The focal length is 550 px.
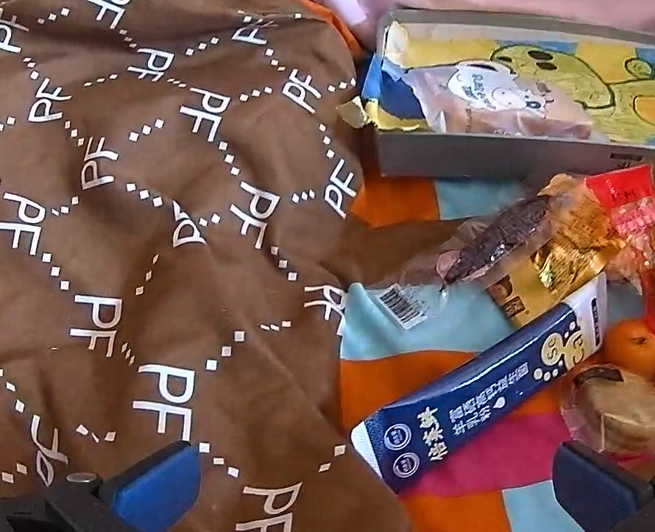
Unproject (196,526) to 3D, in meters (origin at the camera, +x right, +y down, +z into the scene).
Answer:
(-0.050, 0.094, 0.183)

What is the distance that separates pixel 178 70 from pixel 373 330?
21.9cm

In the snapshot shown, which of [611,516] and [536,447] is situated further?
[536,447]

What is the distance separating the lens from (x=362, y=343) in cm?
28.9

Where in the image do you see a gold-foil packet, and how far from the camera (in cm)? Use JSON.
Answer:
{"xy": [562, 256], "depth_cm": 29.0}

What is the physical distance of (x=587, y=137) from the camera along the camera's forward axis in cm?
34.0

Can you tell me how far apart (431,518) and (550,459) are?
6.8 centimetres

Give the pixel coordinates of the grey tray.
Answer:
(592,168)

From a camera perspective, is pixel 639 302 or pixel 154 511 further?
pixel 639 302

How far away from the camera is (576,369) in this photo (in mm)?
277

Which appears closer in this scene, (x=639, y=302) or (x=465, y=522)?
(x=465, y=522)

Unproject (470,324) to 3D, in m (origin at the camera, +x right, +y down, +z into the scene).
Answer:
(0.077, 0.031, 0.289)

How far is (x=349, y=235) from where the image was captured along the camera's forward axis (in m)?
0.354

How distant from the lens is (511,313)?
0.936 feet

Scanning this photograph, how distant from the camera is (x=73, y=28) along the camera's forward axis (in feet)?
1.001

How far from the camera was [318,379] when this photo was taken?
25.8cm

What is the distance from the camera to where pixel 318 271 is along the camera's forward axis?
0.317m

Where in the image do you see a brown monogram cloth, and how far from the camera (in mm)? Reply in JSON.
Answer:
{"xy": [62, 219], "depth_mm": 280}

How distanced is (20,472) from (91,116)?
21.7 cm

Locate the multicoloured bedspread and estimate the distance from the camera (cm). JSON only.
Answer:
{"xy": [466, 513], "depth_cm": 21.6}

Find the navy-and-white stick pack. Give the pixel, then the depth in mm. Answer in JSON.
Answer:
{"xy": [481, 388], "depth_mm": 239}

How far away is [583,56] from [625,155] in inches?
9.14
